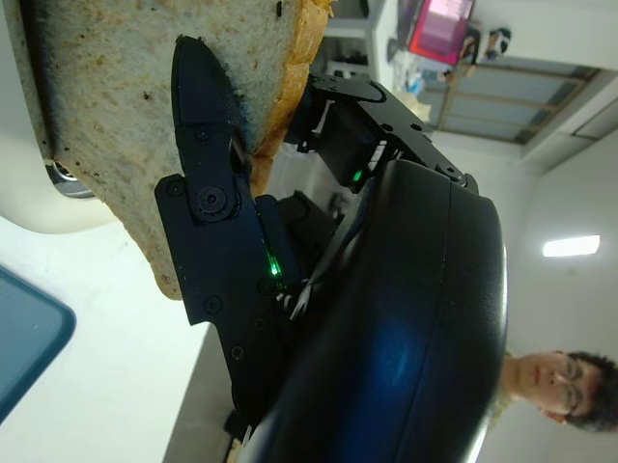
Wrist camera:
The camera depth at the spot at pixel <50, 309> is 303 mm.
The camera depth at the spot at pixel <22, 332> is 284 mm.
The camera depth at the spot at pixel <62, 424> is 352 mm.
The camera depth at the spot at pixel <24, 243> is 268 mm.
